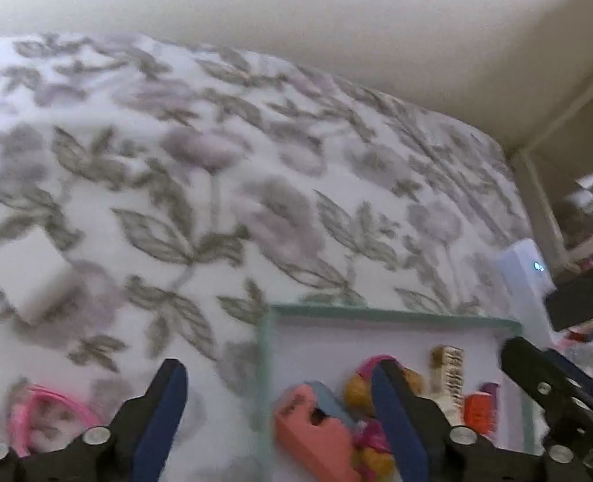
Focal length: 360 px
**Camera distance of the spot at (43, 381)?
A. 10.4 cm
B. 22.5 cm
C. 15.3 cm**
C.

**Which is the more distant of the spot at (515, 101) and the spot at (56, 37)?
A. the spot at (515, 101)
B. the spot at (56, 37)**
A.

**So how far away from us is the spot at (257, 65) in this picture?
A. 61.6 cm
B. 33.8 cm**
B.

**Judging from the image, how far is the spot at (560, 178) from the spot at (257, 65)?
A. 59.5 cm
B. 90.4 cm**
A.

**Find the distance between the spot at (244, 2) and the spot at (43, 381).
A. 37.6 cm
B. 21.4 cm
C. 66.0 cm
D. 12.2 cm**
A.

